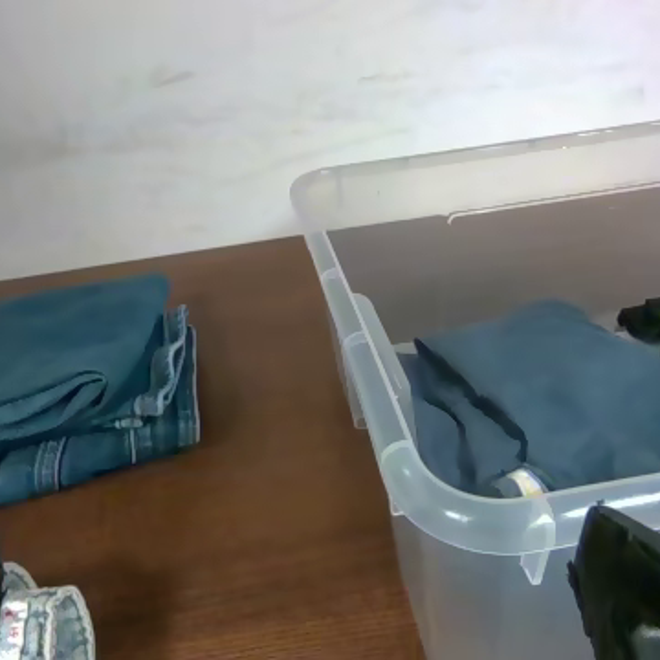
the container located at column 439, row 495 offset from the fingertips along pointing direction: 47 mm.
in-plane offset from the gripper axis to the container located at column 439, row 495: 38 mm to the right, 32 mm down.
